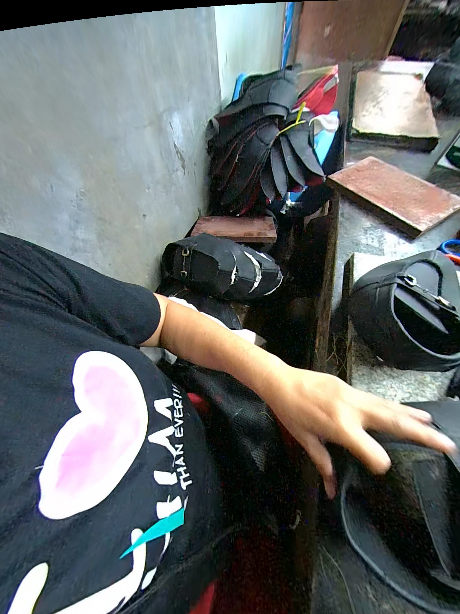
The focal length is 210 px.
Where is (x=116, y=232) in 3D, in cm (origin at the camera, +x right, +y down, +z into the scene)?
(-25.5, -16.8, 46.5)

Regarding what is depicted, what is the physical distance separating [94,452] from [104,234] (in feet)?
1.352

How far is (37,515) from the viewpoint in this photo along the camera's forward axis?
0.125m

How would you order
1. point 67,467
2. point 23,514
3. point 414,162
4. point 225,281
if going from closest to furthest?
point 23,514 → point 67,467 → point 225,281 → point 414,162

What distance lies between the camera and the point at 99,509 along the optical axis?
0.509 feet

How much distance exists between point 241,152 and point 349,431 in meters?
0.767

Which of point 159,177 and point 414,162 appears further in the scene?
point 414,162

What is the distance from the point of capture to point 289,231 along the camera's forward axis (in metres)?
0.926

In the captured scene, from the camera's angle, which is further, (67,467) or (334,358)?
(334,358)

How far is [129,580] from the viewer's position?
149mm

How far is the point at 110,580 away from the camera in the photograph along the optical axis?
0.456 ft

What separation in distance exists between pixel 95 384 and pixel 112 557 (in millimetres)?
122

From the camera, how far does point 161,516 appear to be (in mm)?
191

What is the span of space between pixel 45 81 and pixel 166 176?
29.9cm

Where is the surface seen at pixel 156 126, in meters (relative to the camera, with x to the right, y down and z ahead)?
(-0.177, -0.434, 0.498)

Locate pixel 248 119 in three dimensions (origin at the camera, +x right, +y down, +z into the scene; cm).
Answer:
(5.7, -56.7, 62.4)

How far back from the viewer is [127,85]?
1.318 ft

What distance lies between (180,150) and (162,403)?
680 mm

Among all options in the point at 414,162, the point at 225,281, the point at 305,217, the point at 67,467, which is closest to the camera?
the point at 67,467

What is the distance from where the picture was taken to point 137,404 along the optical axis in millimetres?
227

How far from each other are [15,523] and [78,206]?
1.411 feet

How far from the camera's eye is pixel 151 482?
20.2 centimetres

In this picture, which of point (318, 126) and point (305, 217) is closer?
point (318, 126)
